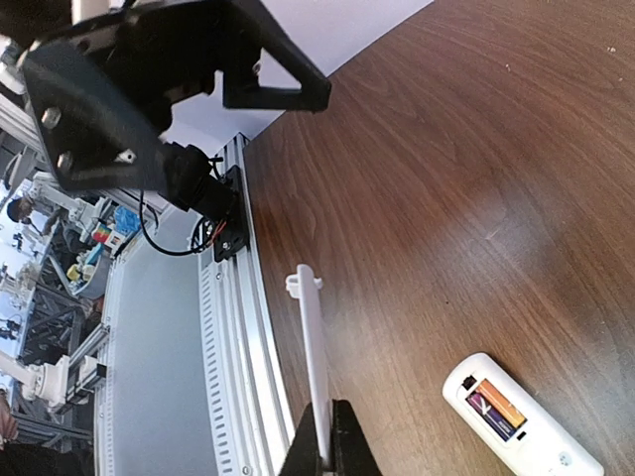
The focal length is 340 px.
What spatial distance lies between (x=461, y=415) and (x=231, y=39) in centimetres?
28.2

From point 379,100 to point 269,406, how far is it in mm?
419

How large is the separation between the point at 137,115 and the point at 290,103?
0.271 ft

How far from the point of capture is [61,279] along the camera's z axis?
2.84 m

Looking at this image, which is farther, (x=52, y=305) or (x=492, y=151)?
(x=52, y=305)

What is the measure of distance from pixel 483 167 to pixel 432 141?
77mm

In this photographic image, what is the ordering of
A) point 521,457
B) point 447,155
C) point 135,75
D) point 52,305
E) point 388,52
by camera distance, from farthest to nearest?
point 52,305, point 388,52, point 447,155, point 521,457, point 135,75

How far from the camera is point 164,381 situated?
17.82 inches

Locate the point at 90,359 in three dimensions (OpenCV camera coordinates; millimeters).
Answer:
(-571, 306, 657)

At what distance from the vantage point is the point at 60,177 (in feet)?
0.36

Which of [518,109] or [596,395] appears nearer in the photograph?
[596,395]

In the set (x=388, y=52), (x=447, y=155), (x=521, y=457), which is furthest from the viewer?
(x=388, y=52)

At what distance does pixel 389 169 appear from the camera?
0.38 meters

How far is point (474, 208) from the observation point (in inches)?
11.48

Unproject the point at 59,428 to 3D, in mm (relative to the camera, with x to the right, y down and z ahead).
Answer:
(-2194, 1612, 1876)

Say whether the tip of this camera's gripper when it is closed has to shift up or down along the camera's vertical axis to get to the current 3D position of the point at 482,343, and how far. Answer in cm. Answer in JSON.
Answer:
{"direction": "down", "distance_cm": 3.0}

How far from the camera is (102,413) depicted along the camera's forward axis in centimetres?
54.5

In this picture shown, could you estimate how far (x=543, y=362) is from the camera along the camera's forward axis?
19.8cm

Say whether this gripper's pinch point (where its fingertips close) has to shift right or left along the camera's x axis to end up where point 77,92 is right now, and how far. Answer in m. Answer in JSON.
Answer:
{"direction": "left", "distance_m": 0.078}

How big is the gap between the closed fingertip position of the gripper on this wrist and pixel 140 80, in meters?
0.17

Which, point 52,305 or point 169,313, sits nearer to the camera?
point 169,313

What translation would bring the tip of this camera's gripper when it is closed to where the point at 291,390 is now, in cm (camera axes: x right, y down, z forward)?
(-3.3, 10.4, 22.8)

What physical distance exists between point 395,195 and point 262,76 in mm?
385

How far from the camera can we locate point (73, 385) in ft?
2.15

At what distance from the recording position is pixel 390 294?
1.008ft

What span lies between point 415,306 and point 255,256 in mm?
245

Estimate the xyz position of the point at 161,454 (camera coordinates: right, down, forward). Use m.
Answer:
(-0.238, 0.324, 0.385)
